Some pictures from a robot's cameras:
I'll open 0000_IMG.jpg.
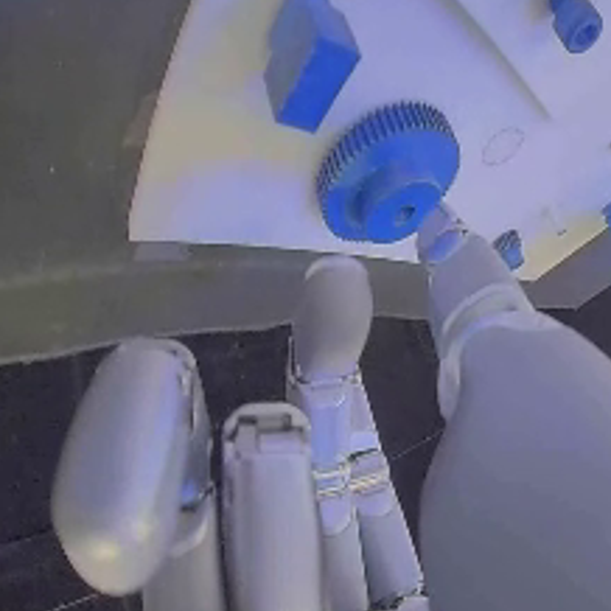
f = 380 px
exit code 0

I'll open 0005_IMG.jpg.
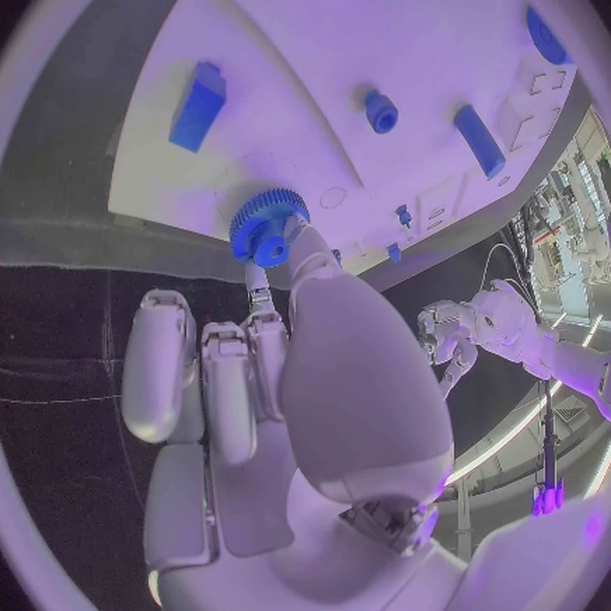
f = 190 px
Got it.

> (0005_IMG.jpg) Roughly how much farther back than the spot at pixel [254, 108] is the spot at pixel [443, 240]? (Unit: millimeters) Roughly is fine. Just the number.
288
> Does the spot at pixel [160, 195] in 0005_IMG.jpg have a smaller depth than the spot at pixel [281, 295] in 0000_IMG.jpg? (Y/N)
Y
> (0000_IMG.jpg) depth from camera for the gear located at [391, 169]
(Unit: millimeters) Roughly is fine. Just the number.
131
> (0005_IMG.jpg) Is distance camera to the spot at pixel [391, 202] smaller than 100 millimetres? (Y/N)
N
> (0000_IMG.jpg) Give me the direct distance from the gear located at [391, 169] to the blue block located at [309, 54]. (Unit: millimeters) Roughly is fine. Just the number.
62
